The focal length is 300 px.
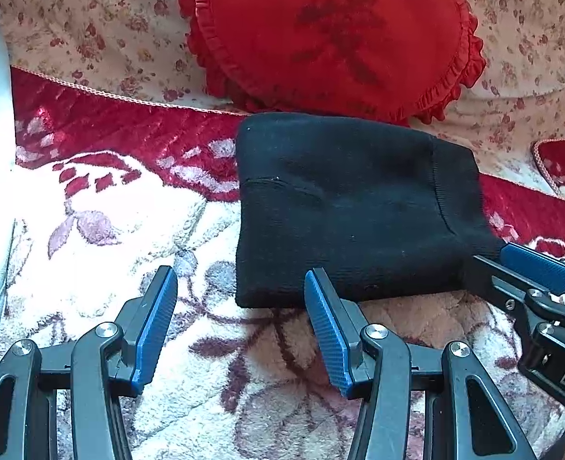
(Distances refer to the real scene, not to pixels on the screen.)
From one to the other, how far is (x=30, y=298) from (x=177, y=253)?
134 millimetres

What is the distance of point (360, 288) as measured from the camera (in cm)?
16.5

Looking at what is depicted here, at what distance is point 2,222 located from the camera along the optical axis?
0.196m

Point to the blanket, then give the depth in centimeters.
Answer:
(128, 255), 20.3 centimeters

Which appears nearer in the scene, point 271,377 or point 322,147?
point 271,377

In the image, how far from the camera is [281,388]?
170 millimetres

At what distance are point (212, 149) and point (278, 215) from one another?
12.8cm

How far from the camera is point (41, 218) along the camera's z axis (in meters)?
0.215

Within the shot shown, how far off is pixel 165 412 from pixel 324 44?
14.90 inches

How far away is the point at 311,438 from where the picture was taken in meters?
0.155

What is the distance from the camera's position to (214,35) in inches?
11.69

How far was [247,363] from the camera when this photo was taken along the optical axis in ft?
0.576

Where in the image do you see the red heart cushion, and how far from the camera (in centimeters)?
(335,13), 26.8 centimeters

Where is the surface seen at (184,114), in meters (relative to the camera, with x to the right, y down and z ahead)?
(-0.112, -0.133, 0.313)

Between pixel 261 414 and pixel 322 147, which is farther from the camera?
pixel 322 147

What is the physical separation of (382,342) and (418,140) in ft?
0.643

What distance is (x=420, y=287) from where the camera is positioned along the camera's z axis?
17.5 cm

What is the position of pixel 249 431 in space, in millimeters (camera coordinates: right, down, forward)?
(-15, 125, 153)

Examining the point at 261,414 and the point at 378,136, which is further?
the point at 378,136
